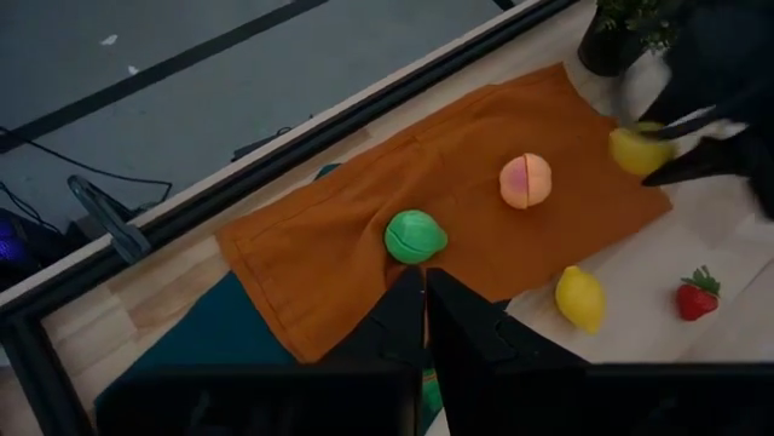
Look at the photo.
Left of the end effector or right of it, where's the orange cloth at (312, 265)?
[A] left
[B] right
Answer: [A] left
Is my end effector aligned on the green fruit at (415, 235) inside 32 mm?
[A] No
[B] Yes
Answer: [A] No
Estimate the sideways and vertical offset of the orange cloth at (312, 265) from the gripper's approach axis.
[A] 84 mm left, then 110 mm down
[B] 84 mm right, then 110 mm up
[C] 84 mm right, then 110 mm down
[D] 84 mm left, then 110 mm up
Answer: [A] 84 mm left, then 110 mm down
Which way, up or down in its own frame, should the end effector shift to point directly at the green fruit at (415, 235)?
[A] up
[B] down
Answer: [B] down
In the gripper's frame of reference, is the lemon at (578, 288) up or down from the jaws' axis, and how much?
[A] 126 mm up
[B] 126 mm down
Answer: [B] 126 mm down
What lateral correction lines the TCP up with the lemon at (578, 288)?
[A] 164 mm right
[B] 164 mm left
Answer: [A] 164 mm right
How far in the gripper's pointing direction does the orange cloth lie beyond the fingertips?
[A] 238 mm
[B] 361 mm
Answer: [A] 238 mm
